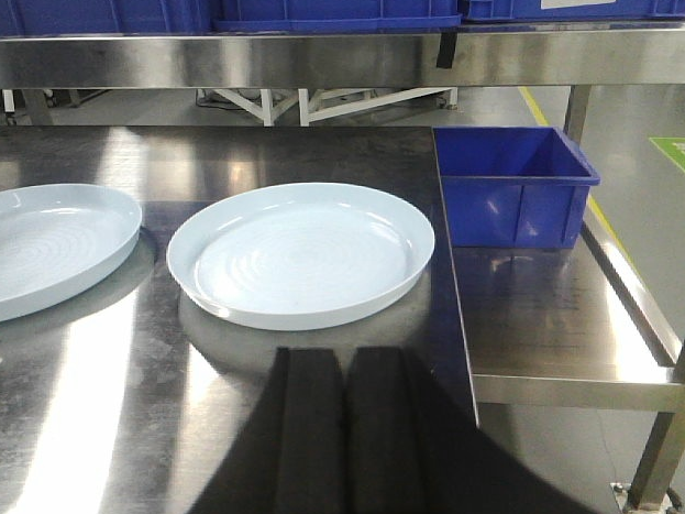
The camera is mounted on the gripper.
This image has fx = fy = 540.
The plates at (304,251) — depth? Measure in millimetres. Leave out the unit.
405

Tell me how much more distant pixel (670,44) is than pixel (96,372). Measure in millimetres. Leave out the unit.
282

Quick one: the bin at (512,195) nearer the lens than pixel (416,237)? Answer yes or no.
no

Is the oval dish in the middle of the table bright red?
No, the oval dish in the middle is white.

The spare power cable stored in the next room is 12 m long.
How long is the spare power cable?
12 m

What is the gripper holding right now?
The gripper doesn't appear to be holding anything.

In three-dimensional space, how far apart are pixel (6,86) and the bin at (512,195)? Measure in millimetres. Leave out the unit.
901

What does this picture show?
Shallow white oval dishes sit on a shiny metal table, with blue plastic bins nearby and dark gripper fingers at the bottom of the view.

